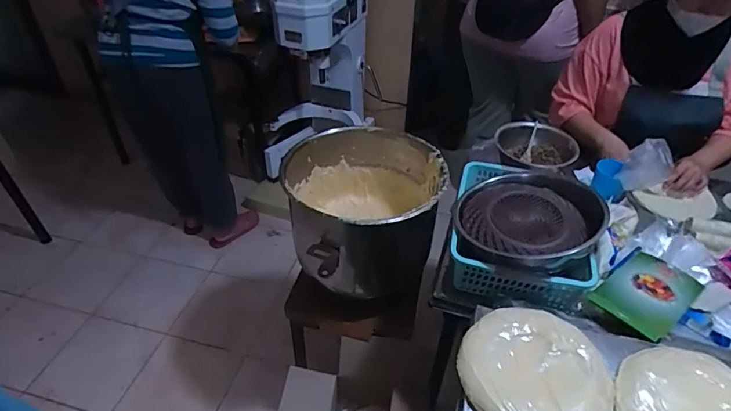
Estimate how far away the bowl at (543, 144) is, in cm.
111.1
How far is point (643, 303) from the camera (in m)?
0.76
